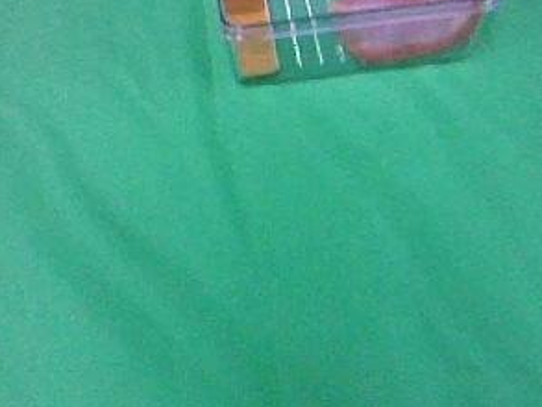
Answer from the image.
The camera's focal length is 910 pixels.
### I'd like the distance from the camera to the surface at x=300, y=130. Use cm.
About 43.7 centimetres

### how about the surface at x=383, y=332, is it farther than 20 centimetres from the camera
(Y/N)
Y

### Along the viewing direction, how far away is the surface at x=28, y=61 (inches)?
About 18.1 inches

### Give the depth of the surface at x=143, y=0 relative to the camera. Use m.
About 0.482 metres

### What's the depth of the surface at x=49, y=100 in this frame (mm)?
About 448 millimetres

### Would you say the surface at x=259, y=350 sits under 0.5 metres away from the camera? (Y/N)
Y

